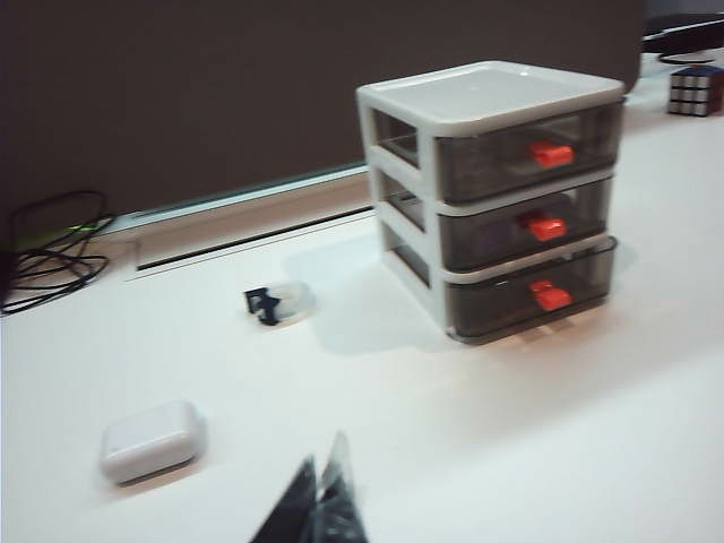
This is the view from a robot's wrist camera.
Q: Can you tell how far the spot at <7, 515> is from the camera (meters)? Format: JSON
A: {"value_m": 0.29}
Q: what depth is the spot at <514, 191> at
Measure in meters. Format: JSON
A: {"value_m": 0.32}
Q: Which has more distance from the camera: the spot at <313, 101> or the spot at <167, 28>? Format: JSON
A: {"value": "spot at <313, 101>"}
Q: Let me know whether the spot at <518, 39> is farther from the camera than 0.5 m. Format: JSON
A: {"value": true}
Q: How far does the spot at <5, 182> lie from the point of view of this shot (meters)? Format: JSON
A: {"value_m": 0.57}
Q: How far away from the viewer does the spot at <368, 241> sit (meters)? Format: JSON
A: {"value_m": 0.53}
